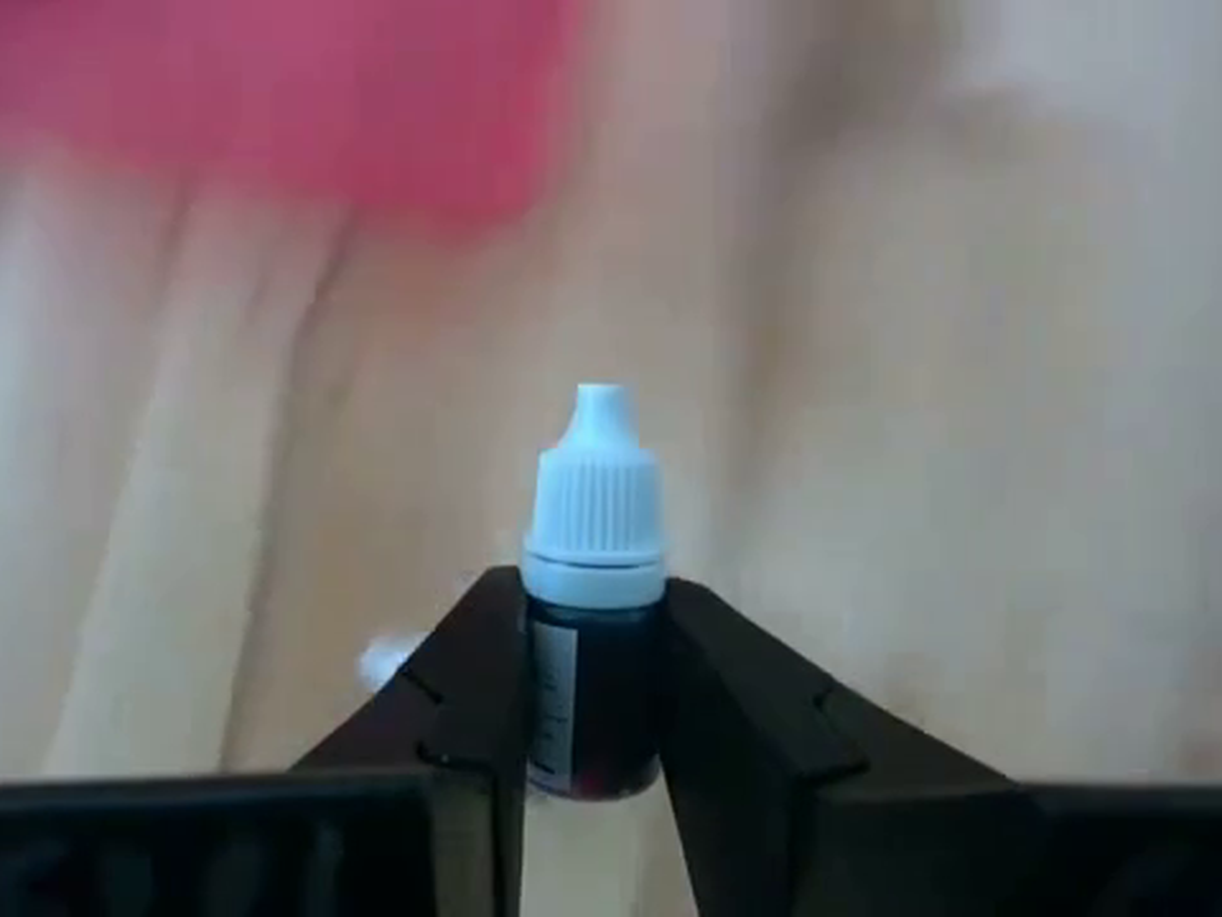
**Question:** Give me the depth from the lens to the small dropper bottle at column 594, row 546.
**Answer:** 92 mm.

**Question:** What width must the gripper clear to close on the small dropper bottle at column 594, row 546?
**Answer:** 16 mm.

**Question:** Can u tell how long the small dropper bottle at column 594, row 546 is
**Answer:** 48 mm.

